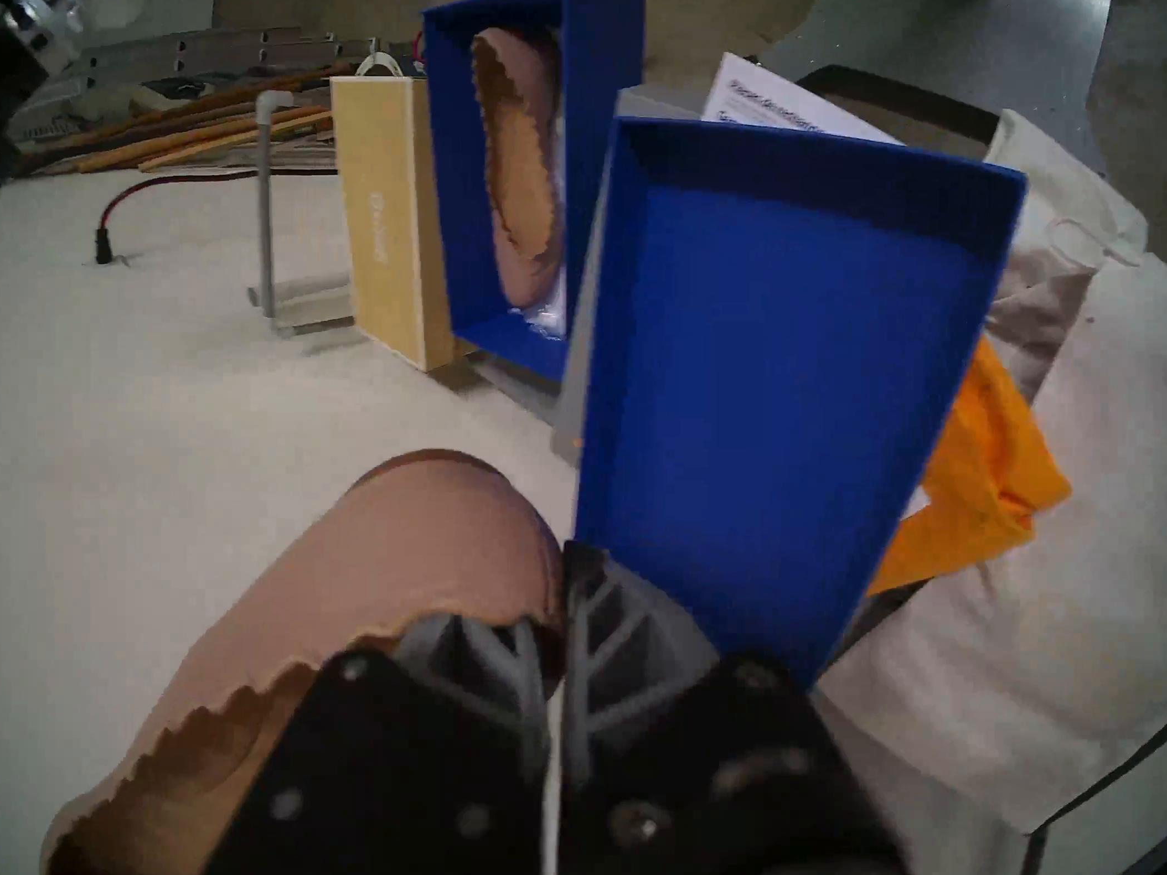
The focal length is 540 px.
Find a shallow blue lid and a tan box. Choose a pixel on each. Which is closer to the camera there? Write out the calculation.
Shallow blue lid: pixel (798, 285), depth ≈ 23.9 cm
Tan box: pixel (380, 113), depth ≈ 47.0 cm
Compare the depths: 23.9 < 47.0
Answer: shallow blue lid
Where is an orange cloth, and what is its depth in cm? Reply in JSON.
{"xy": [990, 475], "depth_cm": 20.2}
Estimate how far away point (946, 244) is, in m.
0.190
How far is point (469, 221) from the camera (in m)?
0.514
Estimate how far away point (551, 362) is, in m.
0.496
